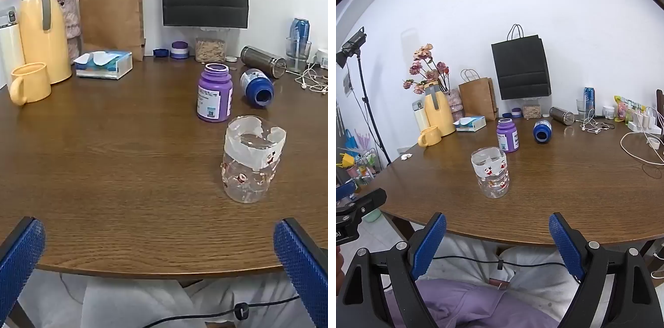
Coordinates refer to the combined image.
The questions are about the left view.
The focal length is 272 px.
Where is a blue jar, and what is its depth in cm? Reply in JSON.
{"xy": [257, 86], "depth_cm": 51.7}
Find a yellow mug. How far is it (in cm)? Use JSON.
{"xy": [31, 83], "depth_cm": 57.5}
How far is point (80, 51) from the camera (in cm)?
86.6
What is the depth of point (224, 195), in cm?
33.4
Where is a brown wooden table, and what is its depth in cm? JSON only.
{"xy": [94, 177], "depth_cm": 36.8}
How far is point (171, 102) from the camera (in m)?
0.57
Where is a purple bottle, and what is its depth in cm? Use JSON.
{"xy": [214, 93], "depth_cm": 45.8}
